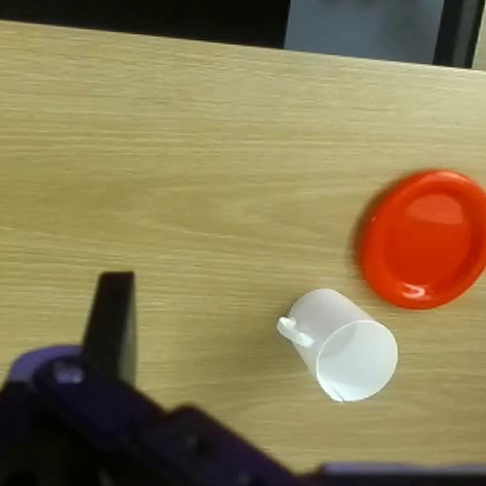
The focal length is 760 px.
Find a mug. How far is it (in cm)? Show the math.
Pixel: (342, 347)
Edges: (305, 293), (379, 391)
Size in pixels = sqrt((379 - 305)^2 + (391 - 293)^2) = 123 px
Real size: about 10.6 cm
Distance = focal length * real size / size in pixels = 760 * 10.6 / 123 = 65.5 cm
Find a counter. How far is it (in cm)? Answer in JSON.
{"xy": [8, 163], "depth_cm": 60.6}
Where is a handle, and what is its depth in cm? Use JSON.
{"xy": [294, 332], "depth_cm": 64.0}
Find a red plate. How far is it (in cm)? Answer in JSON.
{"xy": [431, 238], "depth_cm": 70.3}
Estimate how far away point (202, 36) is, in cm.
135.0
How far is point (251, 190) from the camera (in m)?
0.66
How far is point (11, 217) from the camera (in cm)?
61.8
